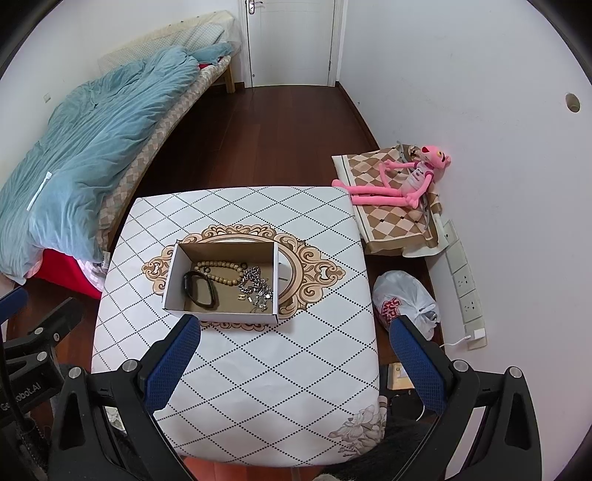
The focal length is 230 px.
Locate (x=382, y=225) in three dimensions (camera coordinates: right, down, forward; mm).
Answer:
(310, -92, 761)

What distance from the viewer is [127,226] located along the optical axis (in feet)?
1.540

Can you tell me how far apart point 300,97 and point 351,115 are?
542 mm

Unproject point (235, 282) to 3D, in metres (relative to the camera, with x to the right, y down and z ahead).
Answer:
(-0.106, 0.056, 0.399)

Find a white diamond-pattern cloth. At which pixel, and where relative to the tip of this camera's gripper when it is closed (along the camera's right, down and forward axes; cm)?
[266, 366], offset (-4.6, 15.0, 20.6)

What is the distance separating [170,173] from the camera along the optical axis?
48.01 inches

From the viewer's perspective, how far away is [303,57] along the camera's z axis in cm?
163.2

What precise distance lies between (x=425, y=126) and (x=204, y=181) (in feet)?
3.753

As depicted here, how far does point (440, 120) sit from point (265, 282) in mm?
826

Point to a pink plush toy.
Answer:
(403, 181)

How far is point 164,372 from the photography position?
0.221ft

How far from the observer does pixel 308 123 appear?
150.3 centimetres

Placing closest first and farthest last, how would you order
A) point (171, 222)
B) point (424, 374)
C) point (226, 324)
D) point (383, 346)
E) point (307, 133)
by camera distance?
point (424, 374) → point (226, 324) → point (171, 222) → point (383, 346) → point (307, 133)

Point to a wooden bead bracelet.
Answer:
(222, 272)

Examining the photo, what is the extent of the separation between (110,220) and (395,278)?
988 millimetres

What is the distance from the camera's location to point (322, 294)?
0.399 meters

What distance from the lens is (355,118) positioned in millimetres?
1576

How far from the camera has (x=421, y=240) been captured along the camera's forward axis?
72.7cm

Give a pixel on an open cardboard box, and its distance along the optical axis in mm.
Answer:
(170, 281), 334 mm

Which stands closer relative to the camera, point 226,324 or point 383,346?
point 226,324

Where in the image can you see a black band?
[200,289]

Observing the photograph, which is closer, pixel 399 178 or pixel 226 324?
pixel 226 324

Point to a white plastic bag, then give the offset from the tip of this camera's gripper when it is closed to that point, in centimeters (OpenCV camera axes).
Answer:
[405, 296], offset (37.8, 11.6, 57.3)
